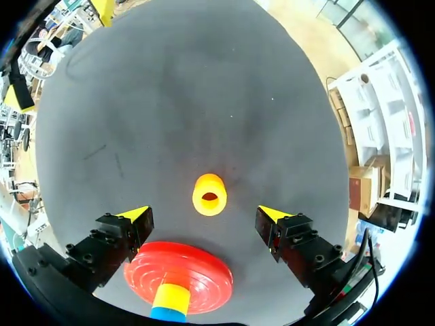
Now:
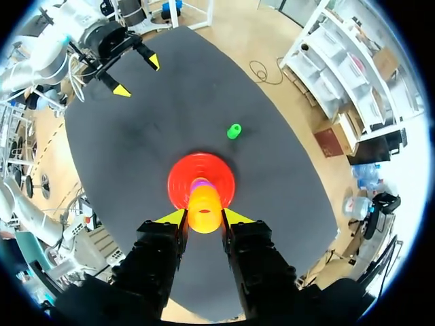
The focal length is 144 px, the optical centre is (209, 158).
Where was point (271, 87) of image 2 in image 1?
hidden
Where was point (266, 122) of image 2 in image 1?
[327, 210]
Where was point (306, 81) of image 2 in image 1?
[352, 115]
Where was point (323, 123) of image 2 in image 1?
[353, 168]
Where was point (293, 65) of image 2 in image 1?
[343, 91]
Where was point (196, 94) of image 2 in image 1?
[218, 105]
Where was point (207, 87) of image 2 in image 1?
[249, 97]
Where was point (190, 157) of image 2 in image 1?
[162, 255]
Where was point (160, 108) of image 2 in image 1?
[129, 118]
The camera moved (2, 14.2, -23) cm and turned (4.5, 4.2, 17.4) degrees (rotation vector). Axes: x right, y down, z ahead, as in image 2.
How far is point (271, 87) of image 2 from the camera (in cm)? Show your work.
In image 1: hidden, so can't triangulate
Depth ≈ 123.0 cm
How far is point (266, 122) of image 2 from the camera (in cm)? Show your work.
In image 1: (327, 210)
Lens distortion: too large to triangulate
Depth ≈ 39.2 cm
